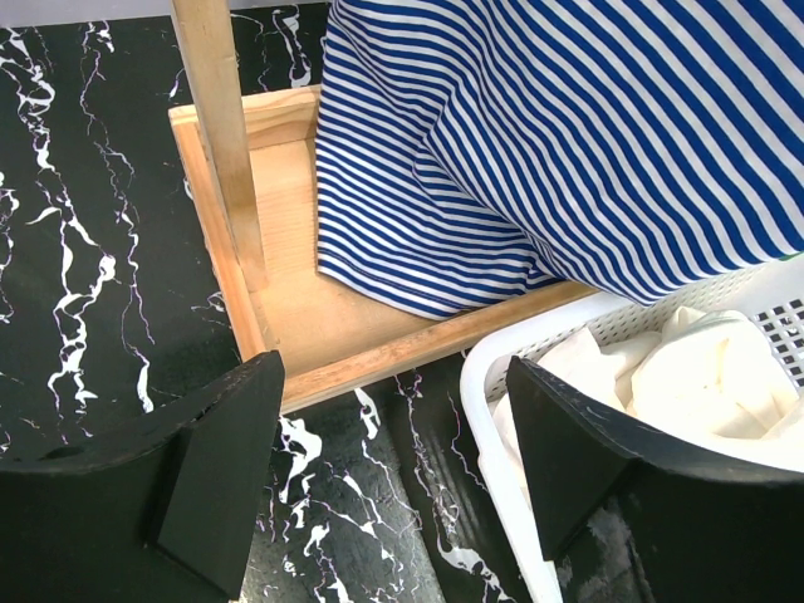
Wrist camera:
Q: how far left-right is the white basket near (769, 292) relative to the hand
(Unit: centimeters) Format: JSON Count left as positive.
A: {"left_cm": -31.4}
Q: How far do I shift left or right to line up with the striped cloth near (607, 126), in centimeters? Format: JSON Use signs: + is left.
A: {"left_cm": -10.0}
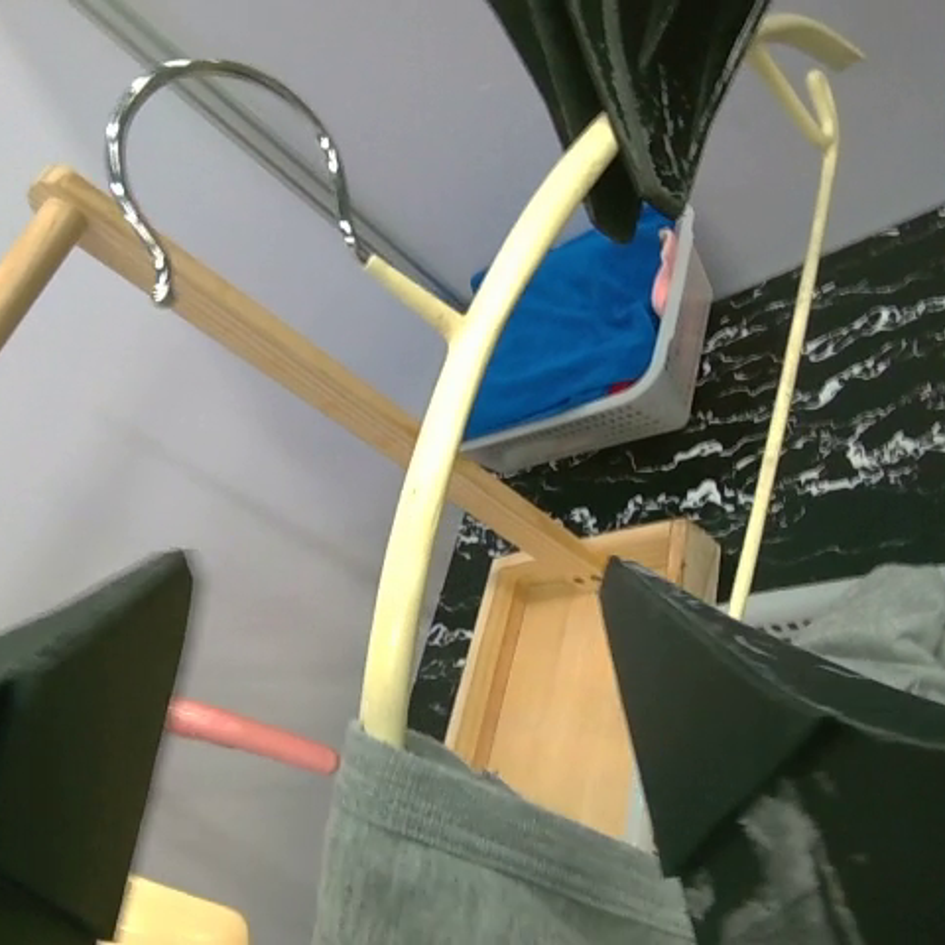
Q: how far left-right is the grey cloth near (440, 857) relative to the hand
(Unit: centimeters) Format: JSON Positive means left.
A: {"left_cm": -0.8}
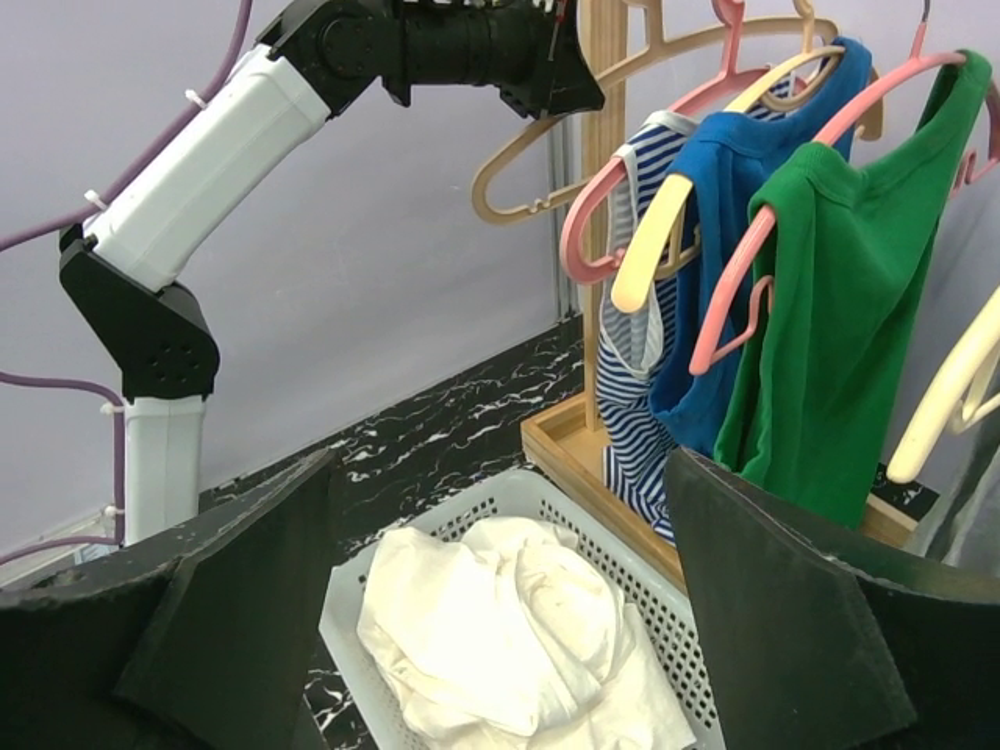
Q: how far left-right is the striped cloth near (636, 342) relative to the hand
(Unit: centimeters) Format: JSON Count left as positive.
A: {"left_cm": -10.3}
